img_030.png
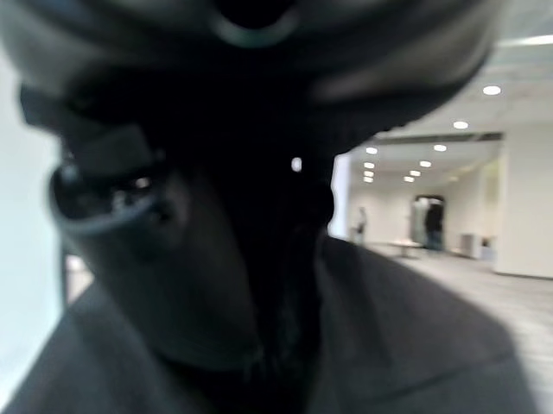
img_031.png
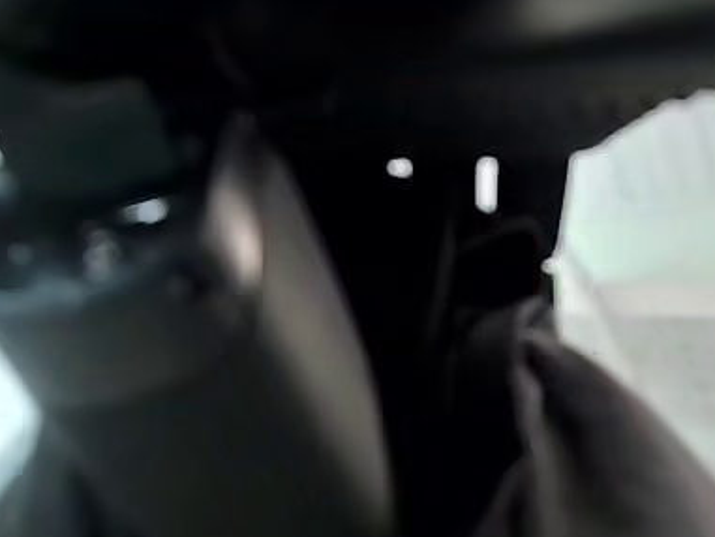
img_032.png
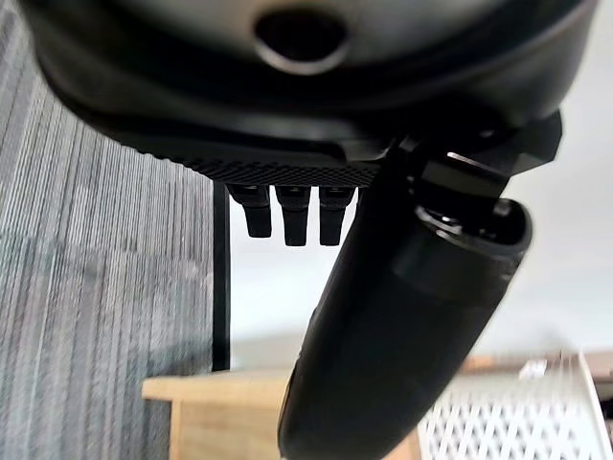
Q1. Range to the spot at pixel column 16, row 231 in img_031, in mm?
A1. 63

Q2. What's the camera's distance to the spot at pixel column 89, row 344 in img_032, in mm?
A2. 450

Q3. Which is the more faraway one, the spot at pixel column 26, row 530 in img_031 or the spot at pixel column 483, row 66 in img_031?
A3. spot at pixel column 26, row 530 in img_031

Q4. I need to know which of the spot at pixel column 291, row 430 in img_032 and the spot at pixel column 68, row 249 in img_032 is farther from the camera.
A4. spot at pixel column 68, row 249 in img_032

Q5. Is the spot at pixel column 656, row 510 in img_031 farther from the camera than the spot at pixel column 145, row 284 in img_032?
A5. No

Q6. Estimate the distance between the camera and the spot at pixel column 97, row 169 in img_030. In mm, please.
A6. 56

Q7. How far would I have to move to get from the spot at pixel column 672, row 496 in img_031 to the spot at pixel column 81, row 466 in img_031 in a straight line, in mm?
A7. 73

